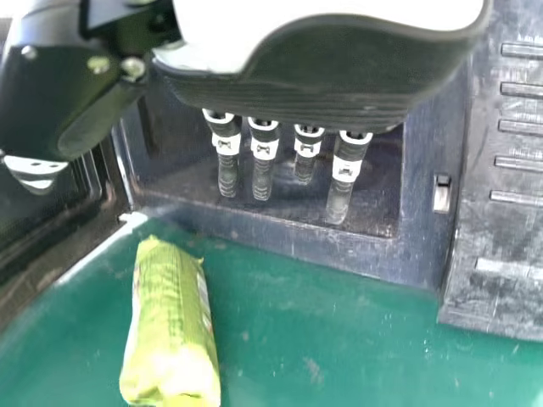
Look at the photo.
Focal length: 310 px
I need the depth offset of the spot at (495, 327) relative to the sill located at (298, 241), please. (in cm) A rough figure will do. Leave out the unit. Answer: -10
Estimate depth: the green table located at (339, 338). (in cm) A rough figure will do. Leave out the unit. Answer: 19
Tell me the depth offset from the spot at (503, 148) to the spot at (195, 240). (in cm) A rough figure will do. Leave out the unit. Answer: 18
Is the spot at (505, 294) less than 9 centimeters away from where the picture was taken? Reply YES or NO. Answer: NO
